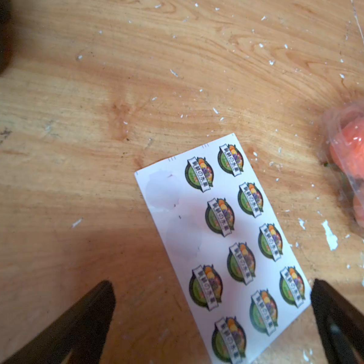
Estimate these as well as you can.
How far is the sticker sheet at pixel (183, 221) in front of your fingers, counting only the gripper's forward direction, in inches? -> 1.5 inches
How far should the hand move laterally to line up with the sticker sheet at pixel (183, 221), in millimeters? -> 17 millimeters to the left
